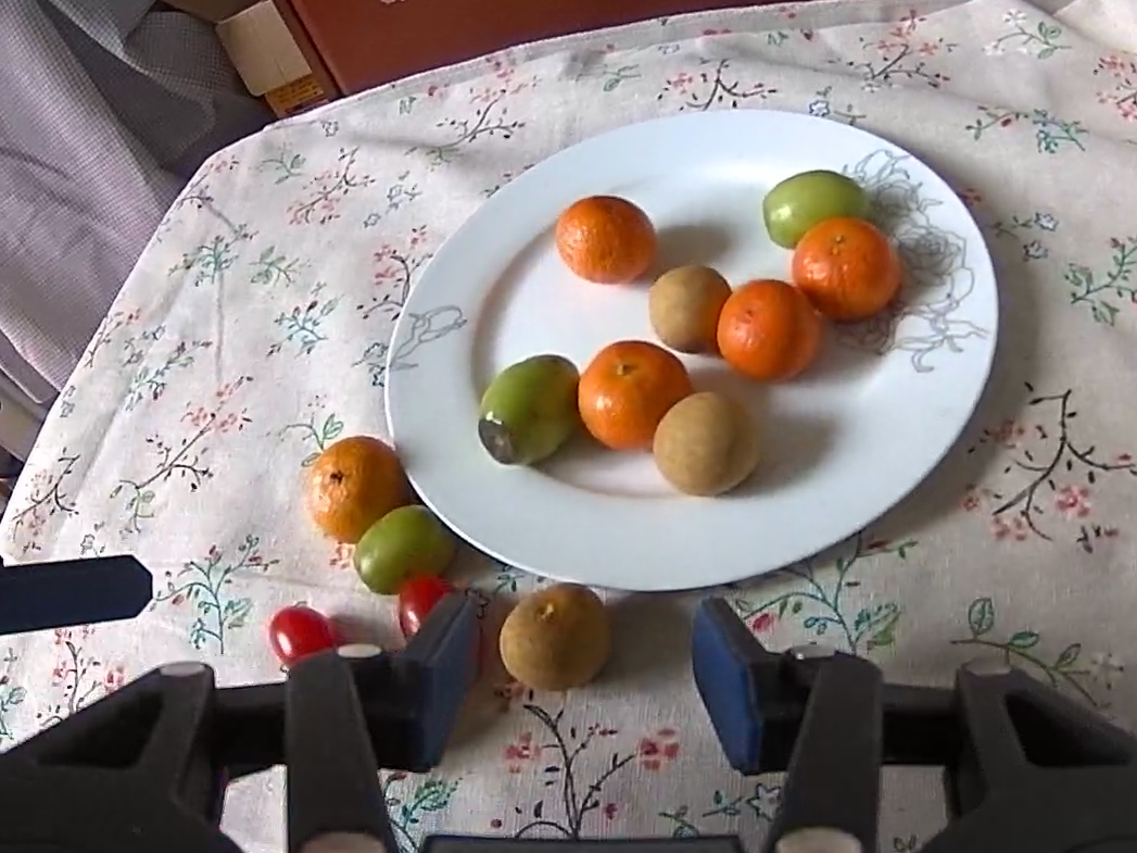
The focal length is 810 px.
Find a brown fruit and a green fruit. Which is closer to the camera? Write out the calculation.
Brown fruit: at (556, 636), depth ~ 19.4 cm
Green fruit: at (404, 549), depth ~ 22.9 cm
Comparison: 19.4 < 22.9
Closer: brown fruit
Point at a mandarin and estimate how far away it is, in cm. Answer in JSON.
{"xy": [355, 489], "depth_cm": 24.3}
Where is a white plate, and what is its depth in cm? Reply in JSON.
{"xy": [918, 446], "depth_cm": 20.2}
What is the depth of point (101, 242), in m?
0.591
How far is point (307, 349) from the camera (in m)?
0.329
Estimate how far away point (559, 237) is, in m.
0.278
